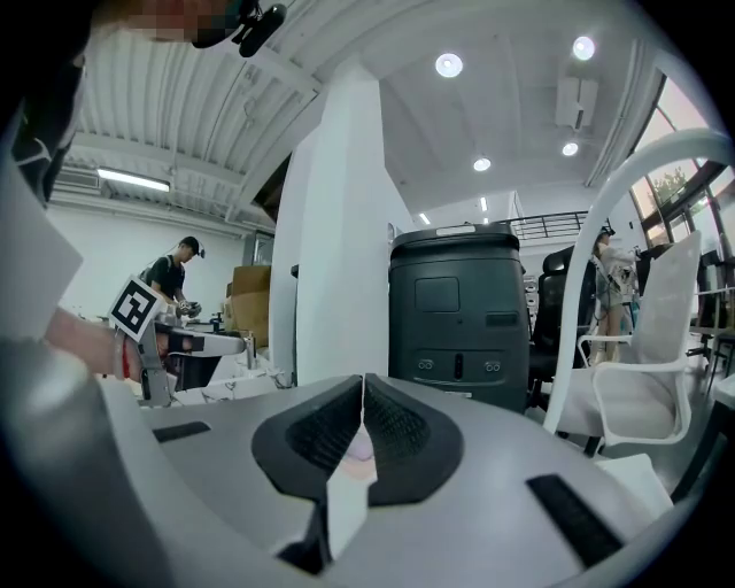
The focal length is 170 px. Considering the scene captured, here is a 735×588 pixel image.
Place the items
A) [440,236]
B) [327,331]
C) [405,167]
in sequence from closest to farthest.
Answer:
[327,331], [440,236], [405,167]

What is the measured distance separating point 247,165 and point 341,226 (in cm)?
262.0

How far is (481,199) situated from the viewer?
4481mm

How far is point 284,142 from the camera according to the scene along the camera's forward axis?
1.351 metres

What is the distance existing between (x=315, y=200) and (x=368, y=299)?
15.24 inches

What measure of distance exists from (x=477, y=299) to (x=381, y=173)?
63.5 cm

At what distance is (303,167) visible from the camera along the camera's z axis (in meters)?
1.370

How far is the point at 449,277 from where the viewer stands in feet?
1.916

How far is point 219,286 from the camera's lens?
249.1 cm

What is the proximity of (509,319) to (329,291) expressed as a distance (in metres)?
0.595

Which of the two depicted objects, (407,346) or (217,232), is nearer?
(407,346)

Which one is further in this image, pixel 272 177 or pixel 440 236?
pixel 272 177

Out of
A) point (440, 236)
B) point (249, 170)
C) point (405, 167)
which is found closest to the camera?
point (440, 236)

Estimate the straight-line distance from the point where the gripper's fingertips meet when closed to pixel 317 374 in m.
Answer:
0.428

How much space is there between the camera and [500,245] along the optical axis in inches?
20.84

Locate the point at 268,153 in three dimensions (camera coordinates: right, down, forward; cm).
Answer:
(-110.0, -153.9, 145.0)

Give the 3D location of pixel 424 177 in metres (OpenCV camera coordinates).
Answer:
(1.647, -3.388, 4.419)

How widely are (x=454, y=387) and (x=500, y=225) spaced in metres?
0.580

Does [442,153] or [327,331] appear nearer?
[327,331]

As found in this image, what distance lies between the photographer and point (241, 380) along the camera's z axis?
464mm

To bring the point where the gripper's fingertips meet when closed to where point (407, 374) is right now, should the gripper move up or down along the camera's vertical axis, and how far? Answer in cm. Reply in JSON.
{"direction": "down", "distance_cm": 25.3}

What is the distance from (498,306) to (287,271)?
129.2 centimetres

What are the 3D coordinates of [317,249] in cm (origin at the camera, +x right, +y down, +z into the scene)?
(-15.2, -13.0, 50.3)

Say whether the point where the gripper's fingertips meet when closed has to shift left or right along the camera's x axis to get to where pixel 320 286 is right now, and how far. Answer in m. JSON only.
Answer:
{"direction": "left", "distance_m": 0.126}

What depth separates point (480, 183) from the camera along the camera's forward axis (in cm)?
420.4

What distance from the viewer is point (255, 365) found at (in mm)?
670

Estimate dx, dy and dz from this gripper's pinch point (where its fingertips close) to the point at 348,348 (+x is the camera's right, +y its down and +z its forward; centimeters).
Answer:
(-4.5, 9.6, 34.4)
